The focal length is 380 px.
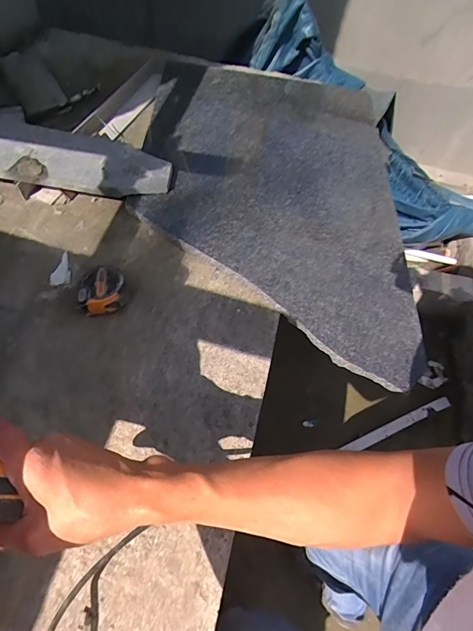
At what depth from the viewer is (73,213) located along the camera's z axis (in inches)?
27.20

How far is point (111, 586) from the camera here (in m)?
0.427

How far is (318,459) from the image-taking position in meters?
0.347

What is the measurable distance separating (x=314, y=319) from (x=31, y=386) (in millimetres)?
420

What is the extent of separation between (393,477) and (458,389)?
1.261 meters

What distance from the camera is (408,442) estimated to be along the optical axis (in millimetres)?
1318

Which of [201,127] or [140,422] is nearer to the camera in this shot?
[140,422]

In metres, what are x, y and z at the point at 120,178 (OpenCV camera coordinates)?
(-0.205, -0.241, 0.672)

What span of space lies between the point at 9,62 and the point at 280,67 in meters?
0.689

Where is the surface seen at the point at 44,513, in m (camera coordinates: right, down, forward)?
(-0.150, 0.154, 0.296)

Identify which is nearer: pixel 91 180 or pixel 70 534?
pixel 70 534

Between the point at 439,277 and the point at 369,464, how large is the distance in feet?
4.251

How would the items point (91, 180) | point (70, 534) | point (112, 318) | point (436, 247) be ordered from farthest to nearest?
point (436, 247) → point (91, 180) → point (112, 318) → point (70, 534)

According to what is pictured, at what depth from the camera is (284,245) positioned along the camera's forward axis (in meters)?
0.669

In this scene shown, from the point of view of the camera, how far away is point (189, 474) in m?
0.325

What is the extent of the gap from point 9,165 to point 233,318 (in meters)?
0.457

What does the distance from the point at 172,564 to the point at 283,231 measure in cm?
52.8

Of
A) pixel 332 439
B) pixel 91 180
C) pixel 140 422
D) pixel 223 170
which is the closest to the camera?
pixel 140 422

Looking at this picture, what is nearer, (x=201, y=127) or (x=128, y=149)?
(x=128, y=149)

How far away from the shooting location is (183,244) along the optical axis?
64.9cm

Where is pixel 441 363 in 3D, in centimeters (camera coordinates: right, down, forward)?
(81.0, 18.9, 150.5)

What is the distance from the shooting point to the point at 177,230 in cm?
65.9

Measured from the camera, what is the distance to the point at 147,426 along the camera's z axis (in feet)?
1.682
